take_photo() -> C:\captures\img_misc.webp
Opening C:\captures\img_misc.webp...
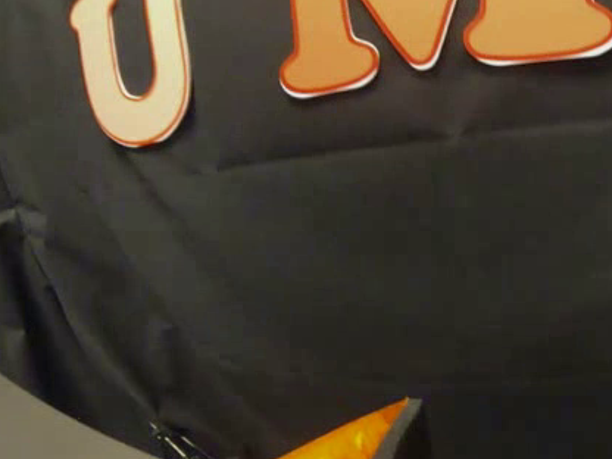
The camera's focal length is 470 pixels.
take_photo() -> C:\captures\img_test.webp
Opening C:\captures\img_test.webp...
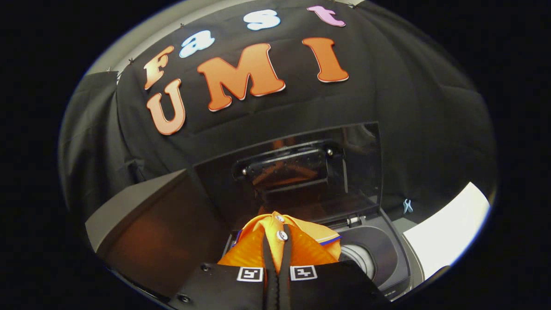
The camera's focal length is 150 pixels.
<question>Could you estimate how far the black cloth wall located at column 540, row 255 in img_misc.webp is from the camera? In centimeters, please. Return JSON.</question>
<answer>{"estimate_cm": 48.8}</answer>
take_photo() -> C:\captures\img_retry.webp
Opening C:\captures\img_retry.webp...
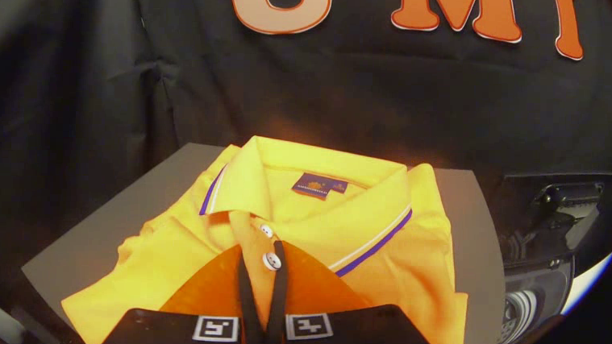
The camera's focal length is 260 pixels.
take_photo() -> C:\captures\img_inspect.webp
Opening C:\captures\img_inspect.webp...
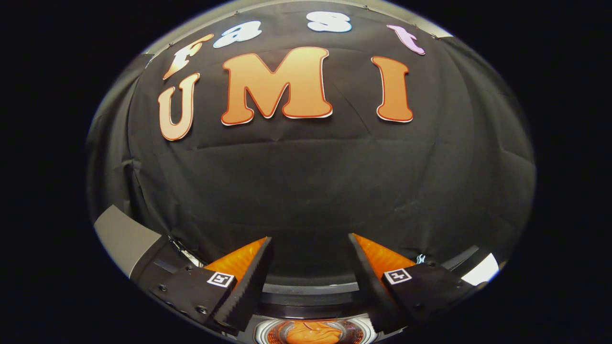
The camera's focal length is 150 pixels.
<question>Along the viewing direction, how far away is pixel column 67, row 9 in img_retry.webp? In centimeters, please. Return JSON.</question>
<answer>{"estimate_cm": 28.8}</answer>
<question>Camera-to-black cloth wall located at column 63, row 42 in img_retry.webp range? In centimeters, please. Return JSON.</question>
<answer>{"estimate_cm": 33.0}</answer>
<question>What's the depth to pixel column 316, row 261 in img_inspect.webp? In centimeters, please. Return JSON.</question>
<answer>{"estimate_cm": 71.9}</answer>
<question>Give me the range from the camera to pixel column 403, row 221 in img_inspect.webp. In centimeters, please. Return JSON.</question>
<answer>{"estimate_cm": 63.9}</answer>
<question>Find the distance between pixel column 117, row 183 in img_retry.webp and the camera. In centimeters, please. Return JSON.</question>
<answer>{"estimate_cm": 62.8}</answer>
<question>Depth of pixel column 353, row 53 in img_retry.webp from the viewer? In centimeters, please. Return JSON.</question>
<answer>{"estimate_cm": 57.7}</answer>
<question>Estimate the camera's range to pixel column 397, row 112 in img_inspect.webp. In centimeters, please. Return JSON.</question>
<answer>{"estimate_cm": 43.7}</answer>
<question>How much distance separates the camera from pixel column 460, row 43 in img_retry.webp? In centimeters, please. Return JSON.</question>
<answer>{"estimate_cm": 47.8}</answer>
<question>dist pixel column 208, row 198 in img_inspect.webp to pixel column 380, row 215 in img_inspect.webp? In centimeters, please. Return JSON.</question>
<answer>{"estimate_cm": 76.8}</answer>
